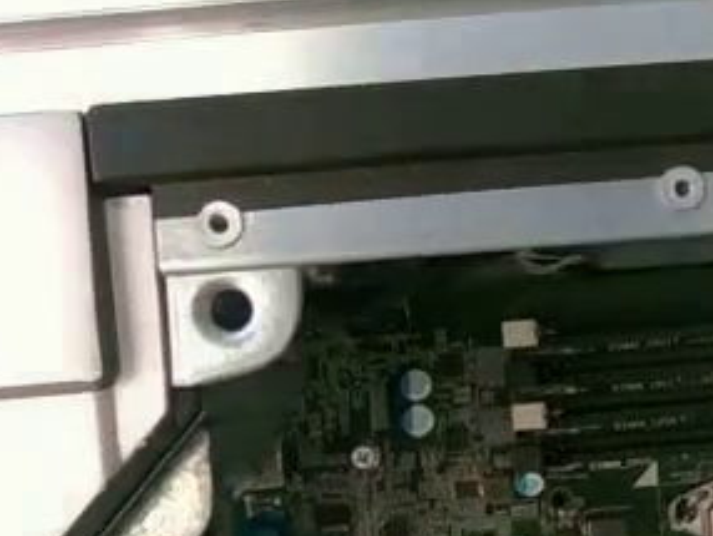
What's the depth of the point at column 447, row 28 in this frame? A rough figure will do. approximately 11 in
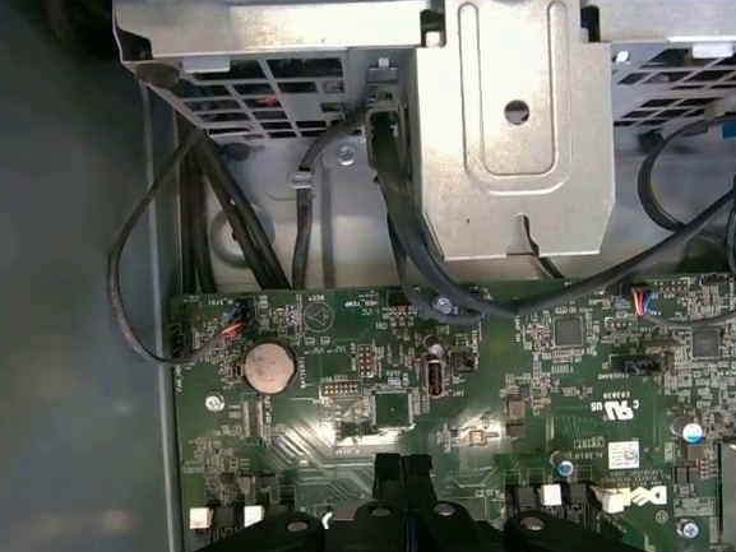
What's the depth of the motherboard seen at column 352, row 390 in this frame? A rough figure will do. approximately 8 in
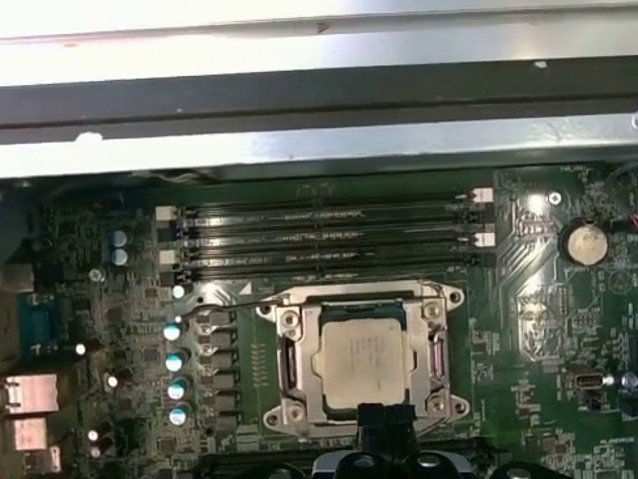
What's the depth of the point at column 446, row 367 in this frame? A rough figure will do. approximately 10 in
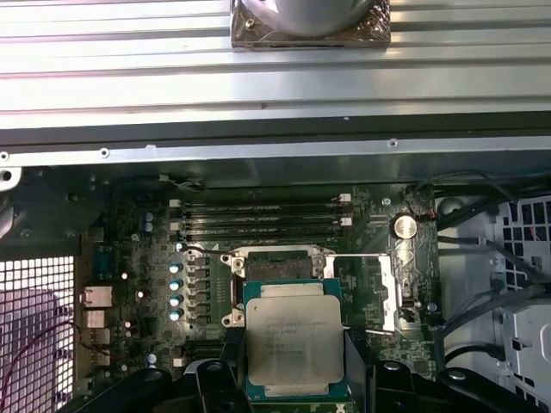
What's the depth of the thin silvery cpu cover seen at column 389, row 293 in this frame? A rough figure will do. approximately 12 in
